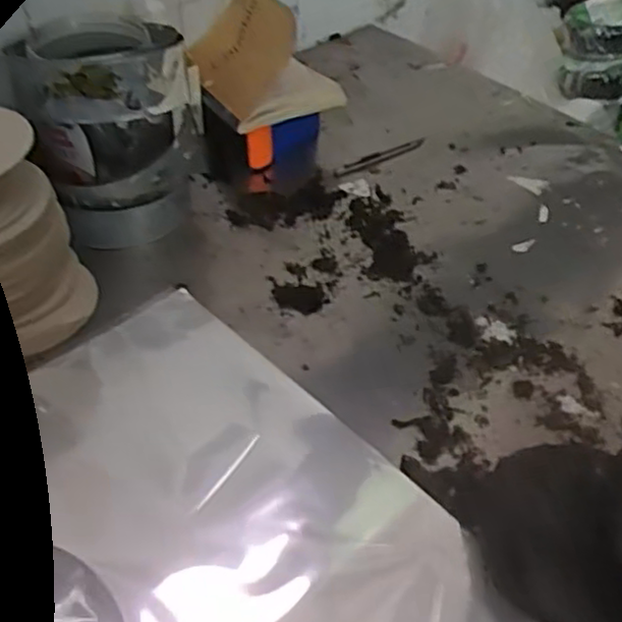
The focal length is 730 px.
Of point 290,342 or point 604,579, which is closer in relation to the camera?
point 604,579

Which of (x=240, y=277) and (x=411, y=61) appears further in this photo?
(x=411, y=61)

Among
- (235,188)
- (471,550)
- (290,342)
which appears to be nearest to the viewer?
(471,550)

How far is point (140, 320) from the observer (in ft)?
2.300

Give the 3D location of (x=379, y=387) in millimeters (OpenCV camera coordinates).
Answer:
(60, 67, 643)

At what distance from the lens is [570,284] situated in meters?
0.739

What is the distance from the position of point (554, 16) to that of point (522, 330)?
83.2 centimetres

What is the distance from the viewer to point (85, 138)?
0.731m

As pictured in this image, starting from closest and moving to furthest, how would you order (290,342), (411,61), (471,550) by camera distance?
(471,550) < (290,342) < (411,61)

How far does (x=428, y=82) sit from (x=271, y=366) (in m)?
0.618

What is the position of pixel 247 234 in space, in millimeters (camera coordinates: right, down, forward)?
(-70, -85, 808)

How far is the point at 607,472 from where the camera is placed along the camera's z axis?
0.560m

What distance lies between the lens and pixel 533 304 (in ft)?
2.376

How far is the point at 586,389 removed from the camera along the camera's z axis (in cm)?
64.5

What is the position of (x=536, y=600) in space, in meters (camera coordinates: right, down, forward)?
(0.144, 0.184, 0.464)

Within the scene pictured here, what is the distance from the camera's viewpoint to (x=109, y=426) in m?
0.600

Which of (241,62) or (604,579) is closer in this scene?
(604,579)

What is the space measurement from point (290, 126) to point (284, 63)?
104 mm

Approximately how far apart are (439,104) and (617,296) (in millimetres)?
426

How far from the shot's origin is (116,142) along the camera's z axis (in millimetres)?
728

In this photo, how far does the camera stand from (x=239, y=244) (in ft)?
2.600

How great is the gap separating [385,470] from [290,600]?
125 mm

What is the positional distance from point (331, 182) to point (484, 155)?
0.199 meters
